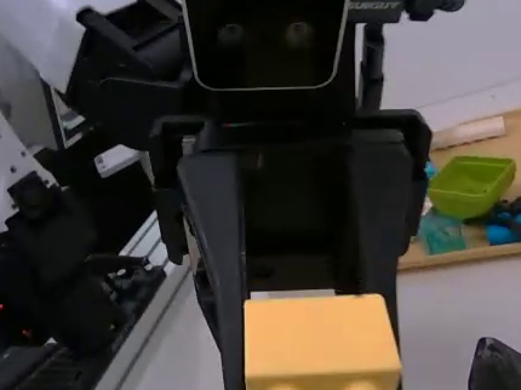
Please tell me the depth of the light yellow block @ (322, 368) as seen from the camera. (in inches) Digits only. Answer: 3.7
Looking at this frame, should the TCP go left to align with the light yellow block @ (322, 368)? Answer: nope
